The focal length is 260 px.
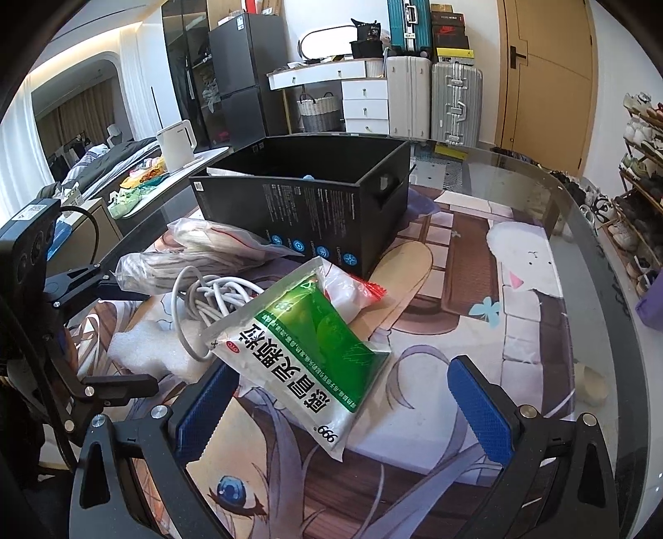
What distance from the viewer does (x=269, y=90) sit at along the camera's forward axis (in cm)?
165.3

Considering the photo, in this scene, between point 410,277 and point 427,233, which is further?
point 427,233

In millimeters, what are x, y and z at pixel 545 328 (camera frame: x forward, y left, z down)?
(139, -145, 30)

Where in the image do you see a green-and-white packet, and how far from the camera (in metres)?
[306, 356], 0.107 metres

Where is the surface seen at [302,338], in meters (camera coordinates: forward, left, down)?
(0.107, 0.018, 0.022)

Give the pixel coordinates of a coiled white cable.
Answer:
[206,299]

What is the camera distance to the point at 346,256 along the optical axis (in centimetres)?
17.3

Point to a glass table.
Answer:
(592, 290)

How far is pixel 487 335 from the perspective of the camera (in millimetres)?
143

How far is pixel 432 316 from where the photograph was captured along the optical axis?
0.158m

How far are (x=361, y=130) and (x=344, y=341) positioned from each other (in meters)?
1.998

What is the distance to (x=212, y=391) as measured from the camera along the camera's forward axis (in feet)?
0.273

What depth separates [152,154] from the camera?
121.6 centimetres

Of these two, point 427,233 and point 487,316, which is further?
point 427,233

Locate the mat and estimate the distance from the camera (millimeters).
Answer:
[476, 290], 170 millimeters

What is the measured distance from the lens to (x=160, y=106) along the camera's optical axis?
1.901 meters

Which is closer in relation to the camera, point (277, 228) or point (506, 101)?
point (277, 228)

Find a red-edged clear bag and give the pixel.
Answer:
[356, 290]

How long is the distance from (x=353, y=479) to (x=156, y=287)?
14.9 cm

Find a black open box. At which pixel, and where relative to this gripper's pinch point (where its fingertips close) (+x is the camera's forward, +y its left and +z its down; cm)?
(306, 203), offset (2.4, 2.5, -8.9)

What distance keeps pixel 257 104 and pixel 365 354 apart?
2.380 meters

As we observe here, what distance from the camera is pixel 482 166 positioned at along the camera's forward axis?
0.393m

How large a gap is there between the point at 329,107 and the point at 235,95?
92.1cm
